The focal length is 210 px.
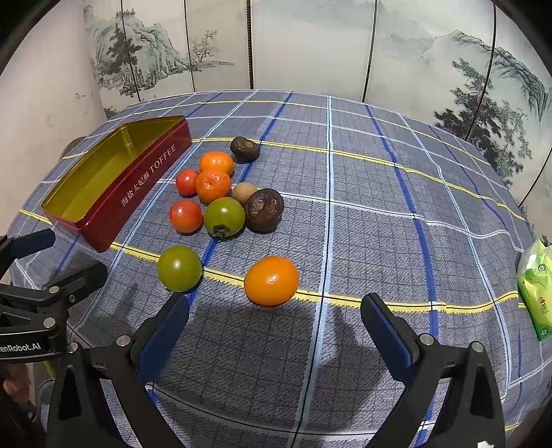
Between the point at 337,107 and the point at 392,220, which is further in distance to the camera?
the point at 337,107

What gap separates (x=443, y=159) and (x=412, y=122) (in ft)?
0.637

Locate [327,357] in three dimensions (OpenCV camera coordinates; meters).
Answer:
(0.039, 0.088, 0.130)

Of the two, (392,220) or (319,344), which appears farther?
(392,220)

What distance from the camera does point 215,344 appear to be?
0.447 feet

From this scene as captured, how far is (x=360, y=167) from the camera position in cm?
26.7

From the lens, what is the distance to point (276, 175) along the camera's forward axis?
25.1 cm

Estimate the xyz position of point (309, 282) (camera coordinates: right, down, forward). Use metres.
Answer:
(0.030, 0.039, 0.168)

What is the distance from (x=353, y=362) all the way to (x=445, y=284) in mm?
126

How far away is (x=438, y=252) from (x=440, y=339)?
0.096 meters

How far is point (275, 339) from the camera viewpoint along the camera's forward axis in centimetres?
14.0

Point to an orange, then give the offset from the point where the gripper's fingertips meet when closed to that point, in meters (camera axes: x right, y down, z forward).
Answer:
[272,280], offset (-0.002, -0.006, 0.010)

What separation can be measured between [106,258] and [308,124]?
0.376 metres

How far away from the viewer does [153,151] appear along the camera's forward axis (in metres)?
0.227

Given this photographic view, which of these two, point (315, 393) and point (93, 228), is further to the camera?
point (93, 228)

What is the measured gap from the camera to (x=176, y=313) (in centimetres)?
8.5

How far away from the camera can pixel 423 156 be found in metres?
0.306

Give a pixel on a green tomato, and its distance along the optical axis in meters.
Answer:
(179, 268), 0.142 meters

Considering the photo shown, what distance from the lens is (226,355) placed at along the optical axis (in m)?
0.132
